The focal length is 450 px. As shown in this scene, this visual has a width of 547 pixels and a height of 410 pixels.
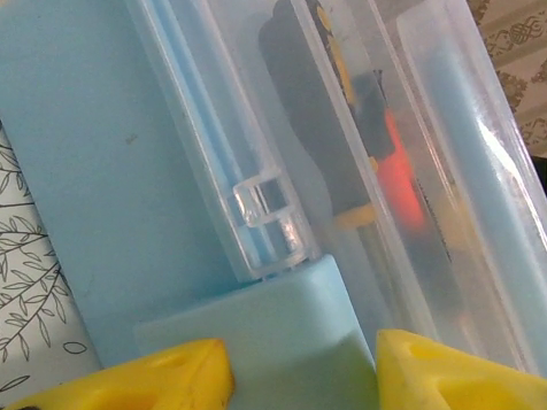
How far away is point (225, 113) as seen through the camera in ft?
0.34

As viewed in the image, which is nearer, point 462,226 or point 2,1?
point 462,226

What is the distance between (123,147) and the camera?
11.5cm

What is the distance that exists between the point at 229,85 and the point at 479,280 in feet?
0.24

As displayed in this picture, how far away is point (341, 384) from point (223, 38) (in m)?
0.08

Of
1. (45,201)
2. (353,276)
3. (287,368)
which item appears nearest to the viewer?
(287,368)

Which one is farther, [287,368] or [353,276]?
[353,276]

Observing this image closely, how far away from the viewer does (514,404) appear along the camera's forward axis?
0.07 metres

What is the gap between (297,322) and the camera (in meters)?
0.09

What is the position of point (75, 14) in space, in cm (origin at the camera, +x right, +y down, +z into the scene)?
(-5.1, -4.9, 11.4)

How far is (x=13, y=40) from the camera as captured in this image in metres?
0.13

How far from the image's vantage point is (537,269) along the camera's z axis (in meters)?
0.10

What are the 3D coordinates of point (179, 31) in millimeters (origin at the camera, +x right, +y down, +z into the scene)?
(-22, -41, 104)

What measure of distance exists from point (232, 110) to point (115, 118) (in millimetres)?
33

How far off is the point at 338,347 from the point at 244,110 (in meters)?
0.06

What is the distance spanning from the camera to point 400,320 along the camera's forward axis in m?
0.11

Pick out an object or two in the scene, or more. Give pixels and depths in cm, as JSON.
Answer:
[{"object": "pale-blue side clasp", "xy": [285, 363], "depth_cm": 8.8}]

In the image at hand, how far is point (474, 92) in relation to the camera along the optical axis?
0.311ft
